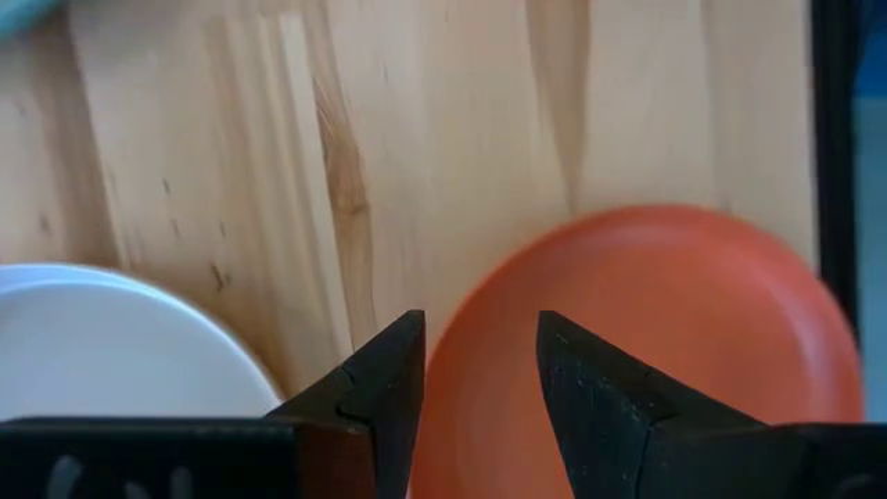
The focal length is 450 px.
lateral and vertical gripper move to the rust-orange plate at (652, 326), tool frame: right: 86 millimetres; down: 49 millimetres
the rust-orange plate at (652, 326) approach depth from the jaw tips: 90 millimetres
